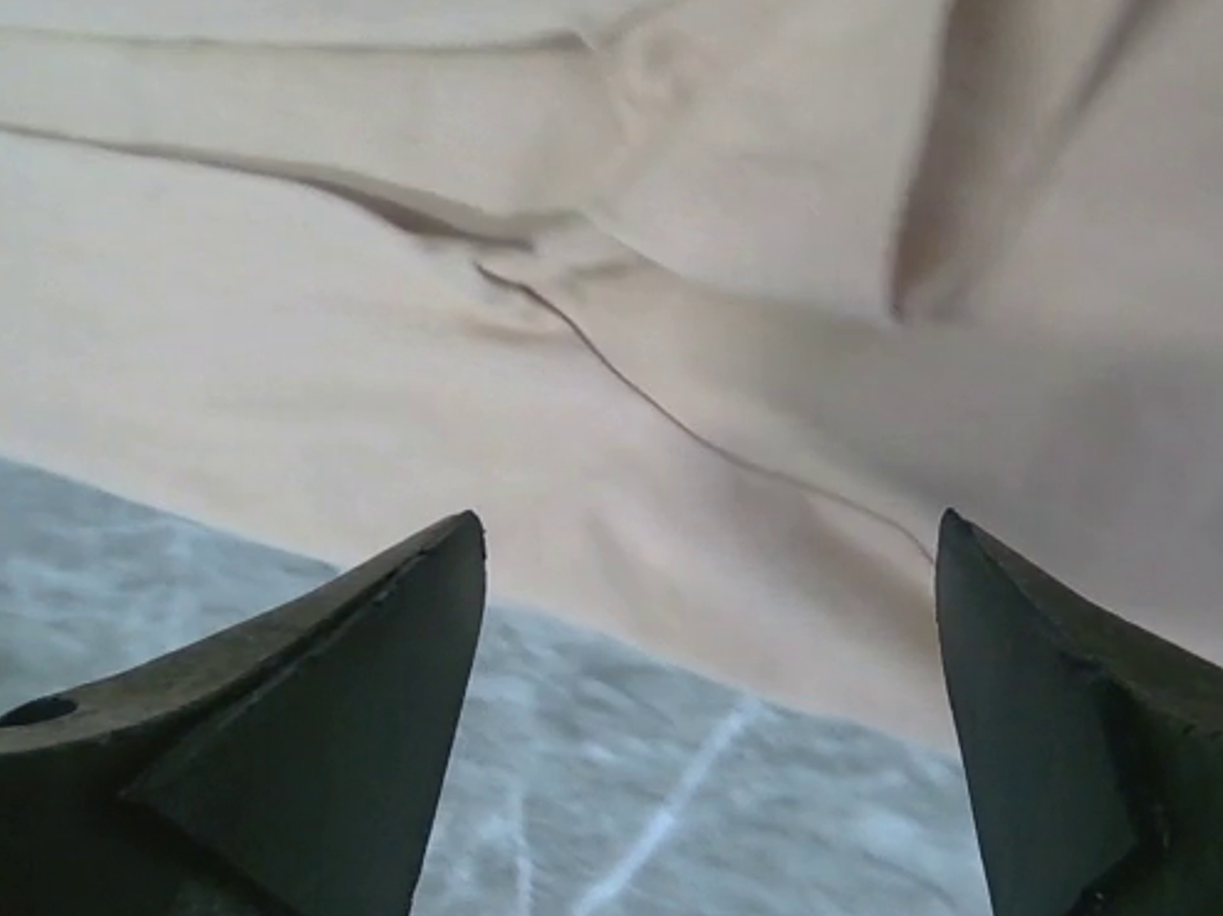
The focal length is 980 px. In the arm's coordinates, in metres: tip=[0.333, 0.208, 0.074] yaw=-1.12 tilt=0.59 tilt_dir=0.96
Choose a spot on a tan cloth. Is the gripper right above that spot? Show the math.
Tan cloth: pixel (706, 211)
Going straight down, the gripper lands at: (807, 408)
Error right in the picture ~ -0.021 m
Error up in the picture ~ 0.040 m
Picture right, in the arm's axes = (cos(yaw), sin(yaw)) = (cos(-1.12), sin(-1.12)) = (0.436, -0.900)
Picture up, in the arm's axes = (-sin(yaw), cos(yaw)) = (0.900, 0.436)
Move = error right * picture right + error up * picture up = -0.021 * (0.436, -0.900) + 0.040 * (0.900, 0.436) = (0.027, 0.036) m
New position = tip + move = (0.333, 0.208) + (0.027, 0.036) = (0.360, 0.244) m
Distance to move = sqrt(0.027**2 + 0.036**2) = 0.045 m
Lined up (within 0.02 m)? 0.045 >= 0.02, so no
